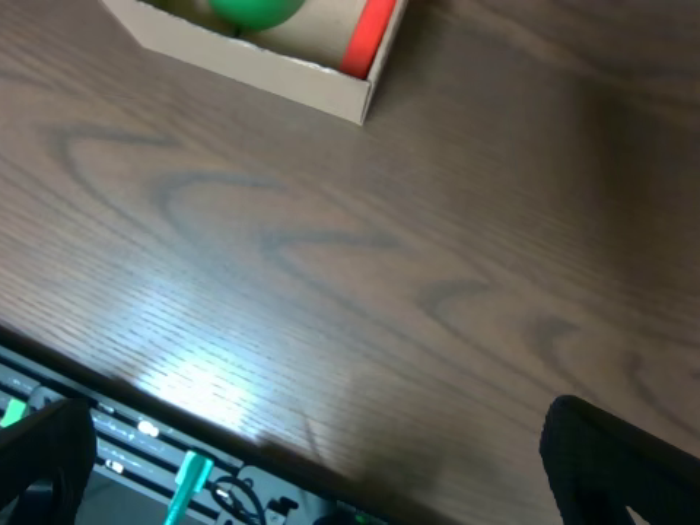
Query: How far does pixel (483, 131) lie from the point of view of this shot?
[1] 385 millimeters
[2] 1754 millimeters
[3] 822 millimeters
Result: [1]
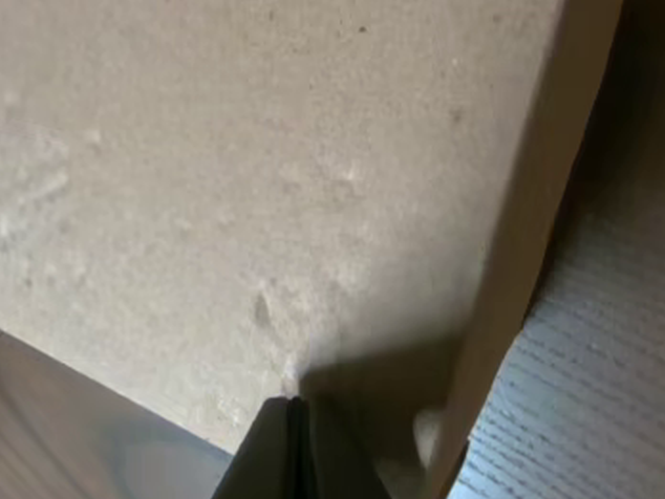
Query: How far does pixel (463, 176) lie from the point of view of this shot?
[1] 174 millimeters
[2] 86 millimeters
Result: [2]
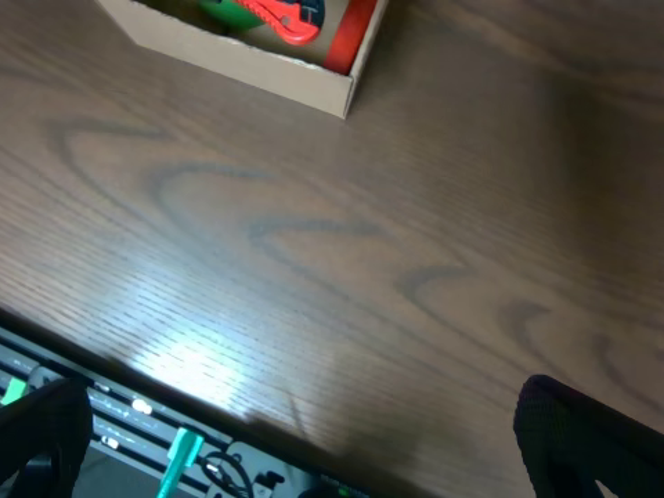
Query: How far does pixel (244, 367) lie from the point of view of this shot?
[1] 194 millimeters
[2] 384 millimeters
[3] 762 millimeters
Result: [2]
